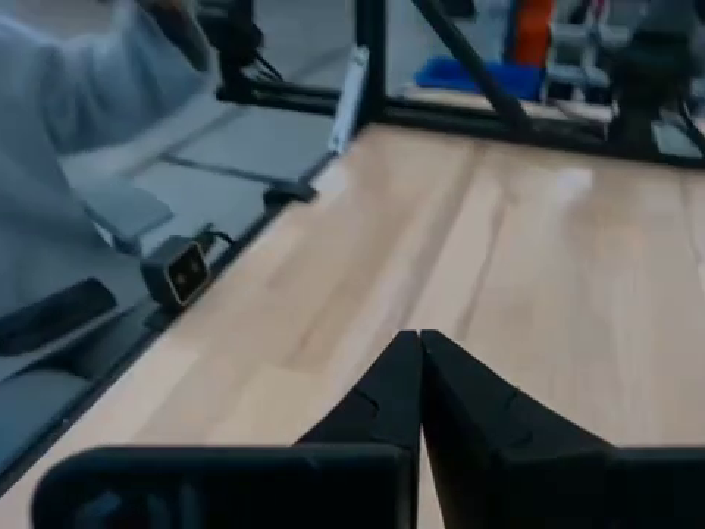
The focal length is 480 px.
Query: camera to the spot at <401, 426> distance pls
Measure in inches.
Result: 2.5in
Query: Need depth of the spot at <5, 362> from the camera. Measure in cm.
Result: 52.7cm
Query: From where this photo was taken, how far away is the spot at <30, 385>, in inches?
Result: 19.8in
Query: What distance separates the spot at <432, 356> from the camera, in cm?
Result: 8.9cm
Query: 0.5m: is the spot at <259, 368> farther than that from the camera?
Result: no
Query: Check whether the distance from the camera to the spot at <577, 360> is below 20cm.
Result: no
